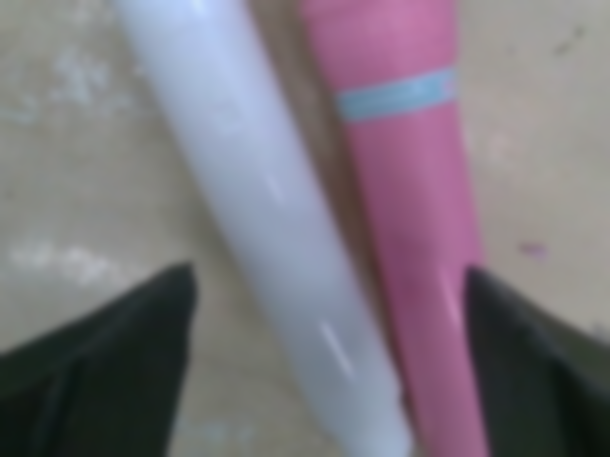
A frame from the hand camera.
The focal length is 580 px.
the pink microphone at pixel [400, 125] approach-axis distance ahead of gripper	40 millimeters
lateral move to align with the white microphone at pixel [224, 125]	28 millimeters to the left
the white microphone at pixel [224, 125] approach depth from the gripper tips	35 millimeters
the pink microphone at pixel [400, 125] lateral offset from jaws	19 millimeters to the right
